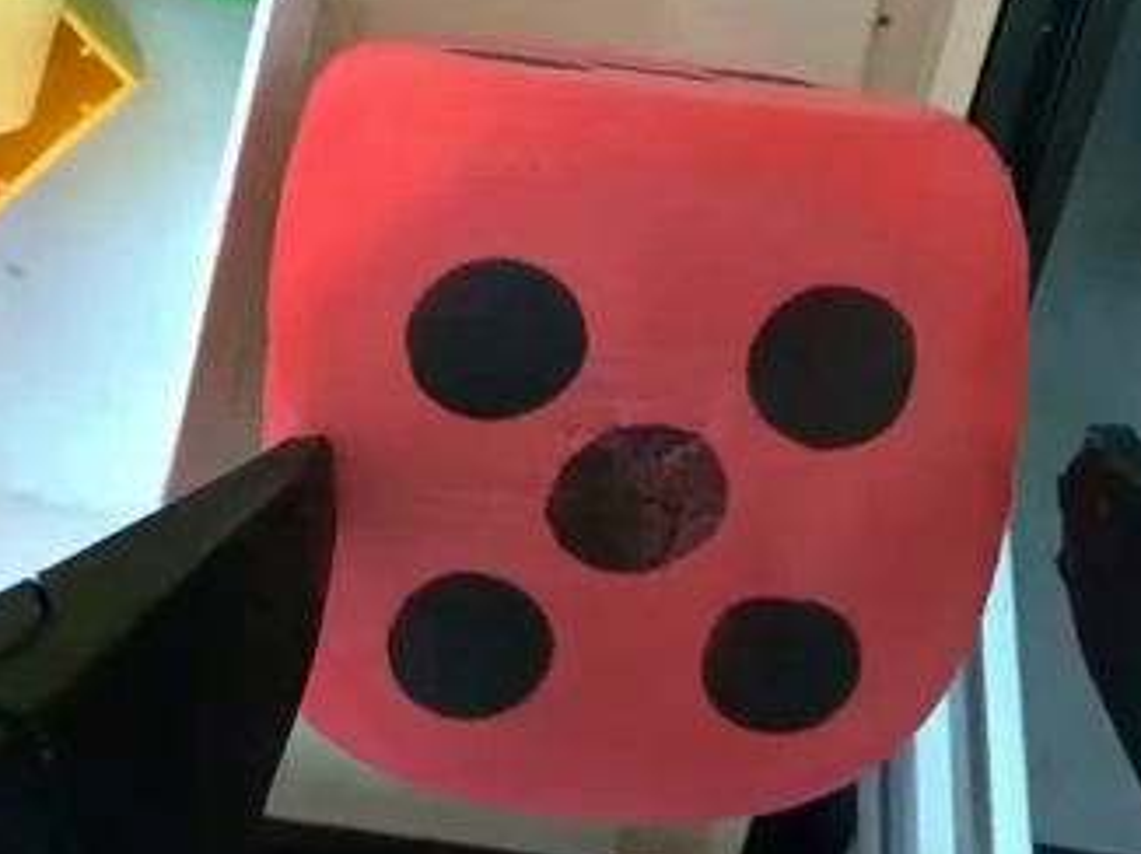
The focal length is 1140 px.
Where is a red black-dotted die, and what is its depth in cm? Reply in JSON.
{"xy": [635, 463], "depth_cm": 11.1}
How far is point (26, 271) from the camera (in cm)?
17.8
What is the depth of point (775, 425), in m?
0.110
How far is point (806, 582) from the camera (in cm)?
11.5
